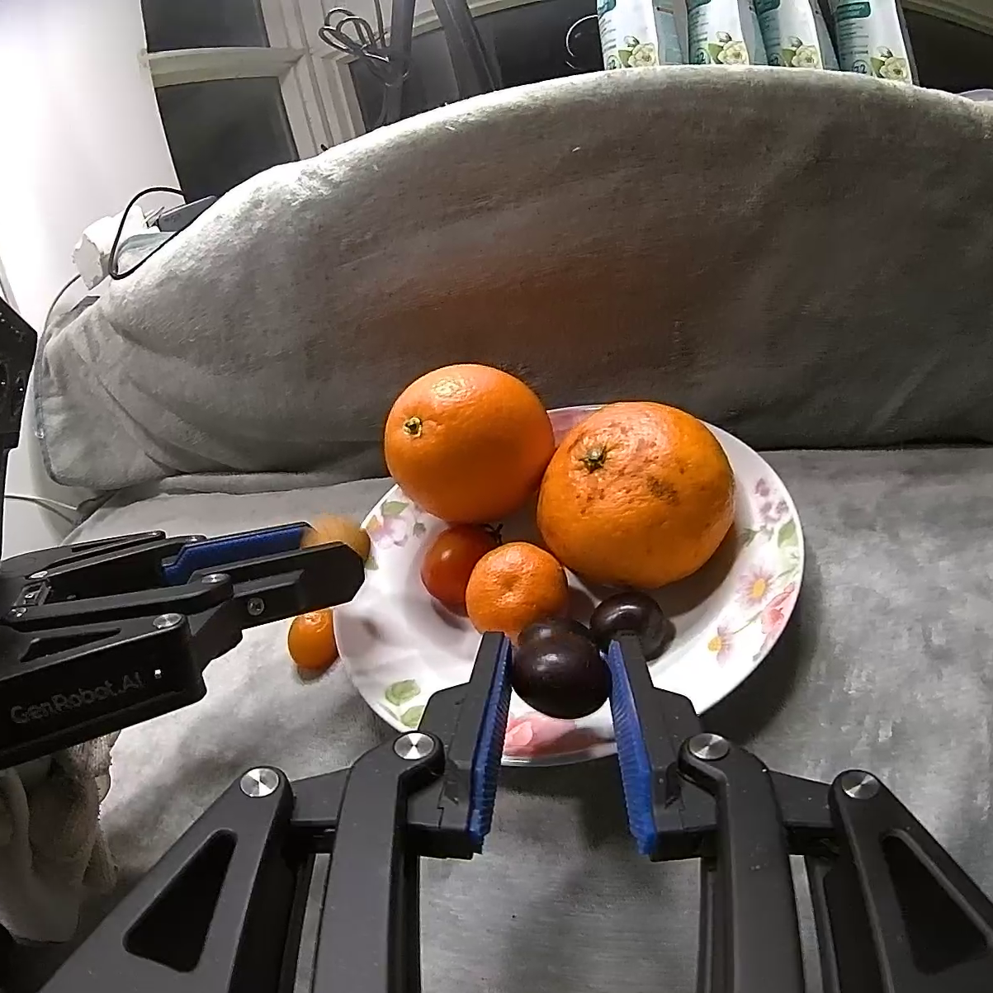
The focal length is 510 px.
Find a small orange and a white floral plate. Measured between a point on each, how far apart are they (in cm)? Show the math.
Small orange: pixel (470, 441), depth ~ 17.2 cm
White floral plate: pixel (401, 646), depth ~ 17.7 cm
Difference across the image ~ 7.8 cm
Depth difference = 17.7 - 17.2 = 0.5 cm
Distance = sqrt(difference across the image**2 + depth difference**2) = sqrt(7.8**2 + 0.5**2) = 7.8 cm
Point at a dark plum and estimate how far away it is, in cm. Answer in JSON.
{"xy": [561, 676], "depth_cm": 11.1}
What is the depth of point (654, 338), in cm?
22.3
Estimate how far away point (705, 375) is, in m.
0.23
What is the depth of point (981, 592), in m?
0.15
